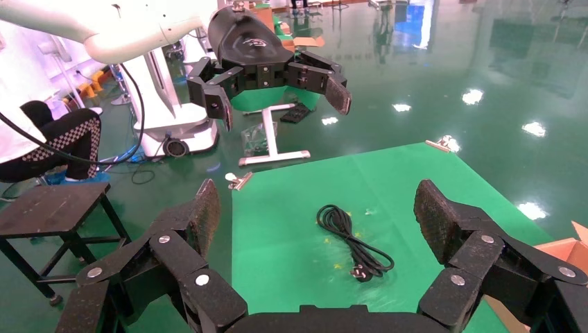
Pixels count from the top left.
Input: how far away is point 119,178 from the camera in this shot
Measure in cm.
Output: About 229.4 cm from the camera.
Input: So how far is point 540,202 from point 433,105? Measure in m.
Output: Around 1.170 m, point to point.
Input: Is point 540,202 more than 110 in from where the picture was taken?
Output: nope
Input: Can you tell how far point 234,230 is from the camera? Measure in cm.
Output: Depth: 65.8 cm.
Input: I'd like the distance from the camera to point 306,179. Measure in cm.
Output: Around 79.2 cm.
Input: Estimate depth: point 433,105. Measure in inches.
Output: Around 98.2 in.
